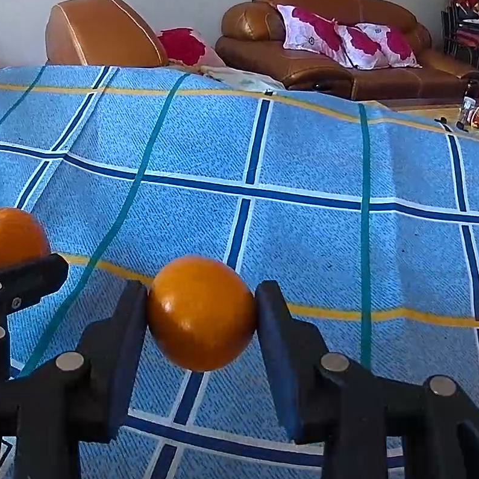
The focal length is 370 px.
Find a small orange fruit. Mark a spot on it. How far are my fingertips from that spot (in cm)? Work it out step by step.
Where the fingertips would meet: at (201, 297), depth ≈ 12.9 cm
Small orange fruit: at (202, 314), depth ≈ 10.3 cm
Ahead = object depth - fingertip depth = 10.3 - 12.9 = -2.6 cm
Right of the fingertips ≈ 0.0 cm
Down from the fingertips ≈ -0.2 cm
Distance = √(ahead² + right² + down²) = √((-2.6)² + 0.0² + (-0.2)²) = 2.6 cm
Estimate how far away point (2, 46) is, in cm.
202.7
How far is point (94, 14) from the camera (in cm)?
118.1
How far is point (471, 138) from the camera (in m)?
0.237
